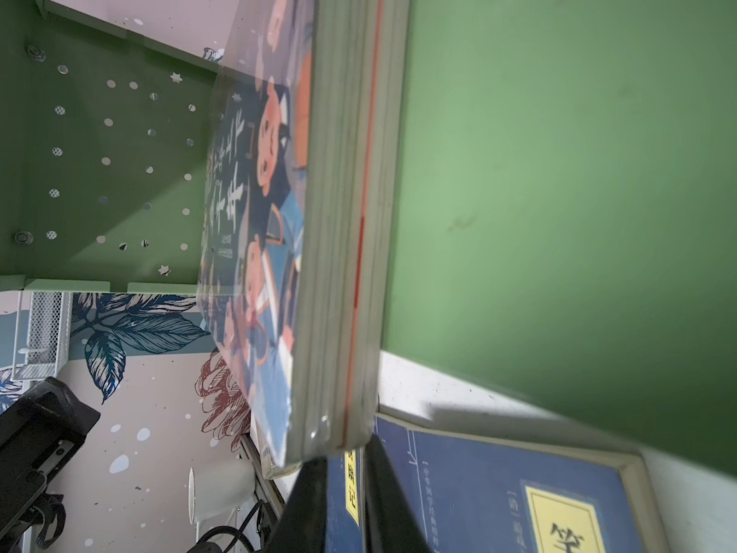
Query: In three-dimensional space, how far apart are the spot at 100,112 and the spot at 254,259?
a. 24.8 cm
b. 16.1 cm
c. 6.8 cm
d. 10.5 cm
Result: a
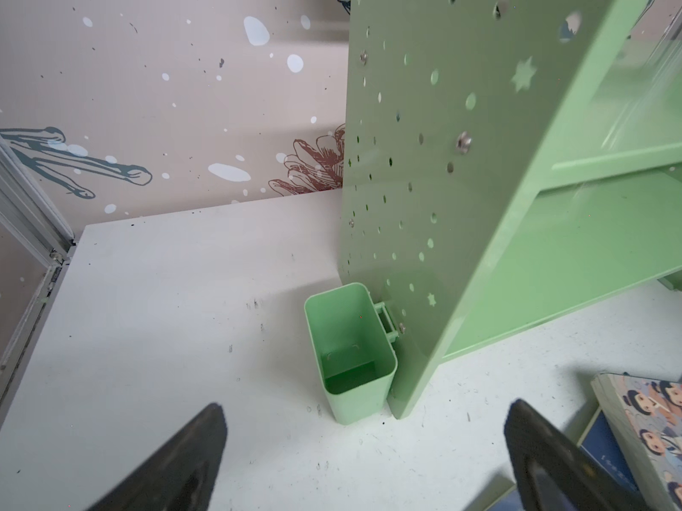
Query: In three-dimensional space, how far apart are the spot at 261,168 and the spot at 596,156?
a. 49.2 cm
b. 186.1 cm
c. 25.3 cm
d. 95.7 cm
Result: a
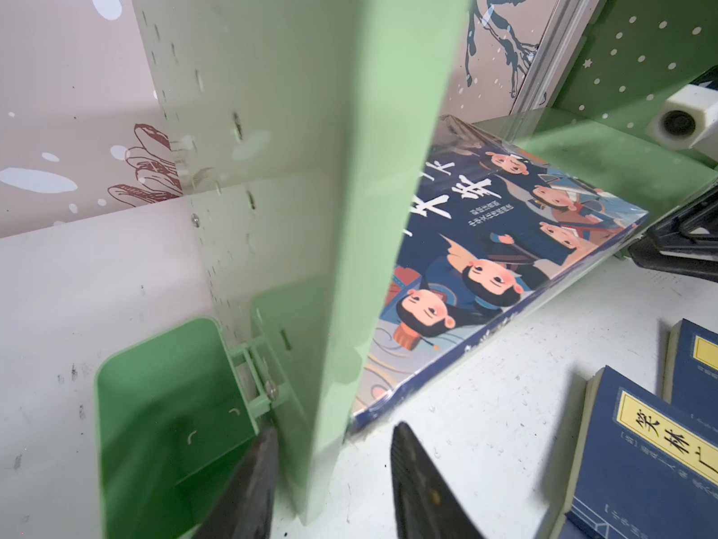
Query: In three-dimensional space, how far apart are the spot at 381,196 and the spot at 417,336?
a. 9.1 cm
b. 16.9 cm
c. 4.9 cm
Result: a
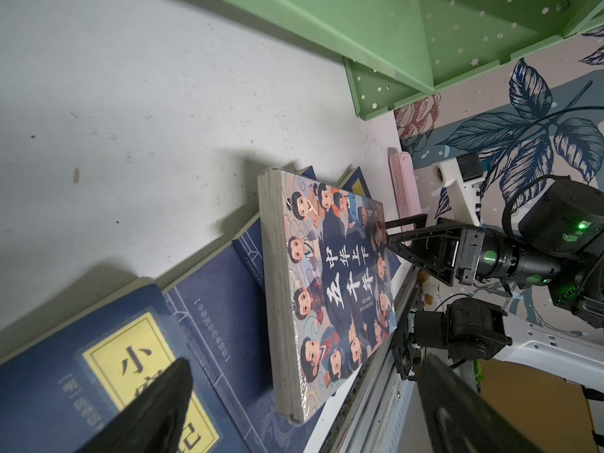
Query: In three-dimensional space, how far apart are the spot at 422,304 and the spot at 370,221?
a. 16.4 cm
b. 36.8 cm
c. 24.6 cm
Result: b
